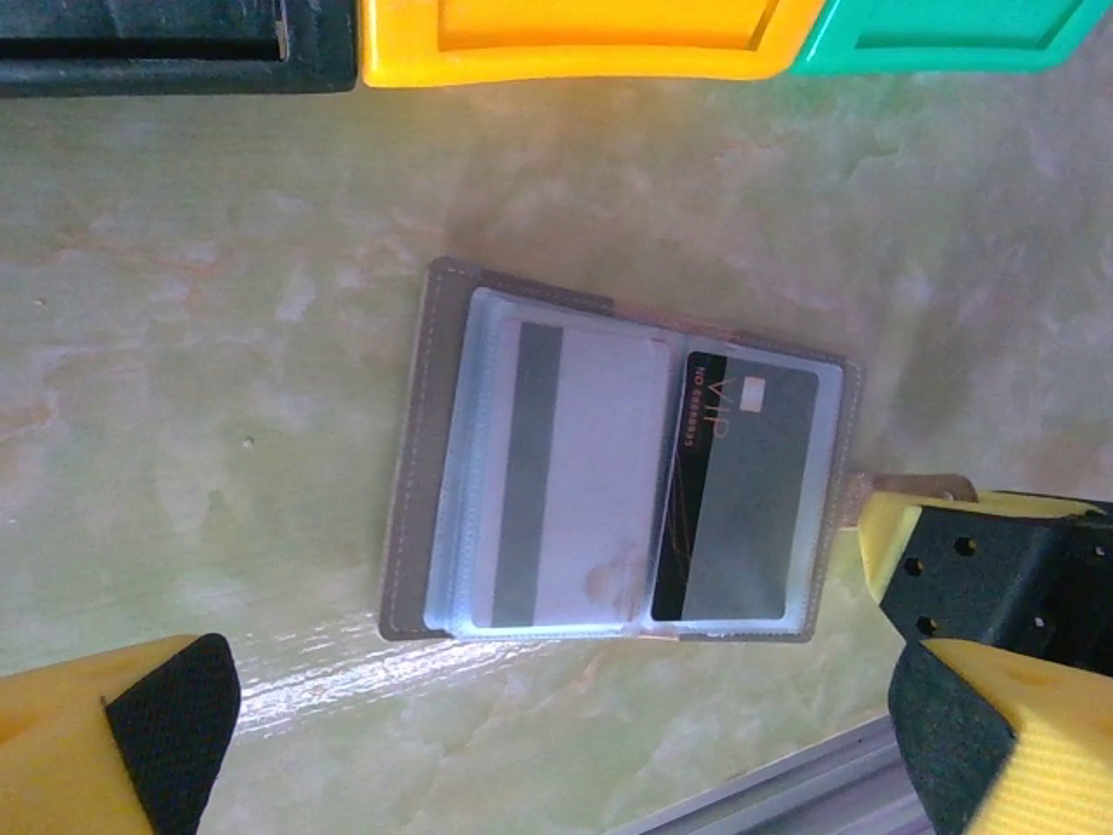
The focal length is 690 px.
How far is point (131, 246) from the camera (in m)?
0.161
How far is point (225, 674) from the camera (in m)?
0.091
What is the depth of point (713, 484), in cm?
21.8
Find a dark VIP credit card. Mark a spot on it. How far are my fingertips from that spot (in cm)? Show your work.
Where the fingertips would meet: pixel (564, 630), depth ≈ 9.5 cm
Dark VIP credit card: pixel (748, 413), depth ≈ 22.2 cm
Forward = object depth − fingertip depth = 22.2 − 9.5 = 12.7 cm
Right of the fingertips ≈ 6.1 cm
Down from the fingertips ≈ -3.1 cm
Total distance = √(forward² + right² + down²) = √(12.7² + 6.1² + (-3.1)²) = 14.4 cm
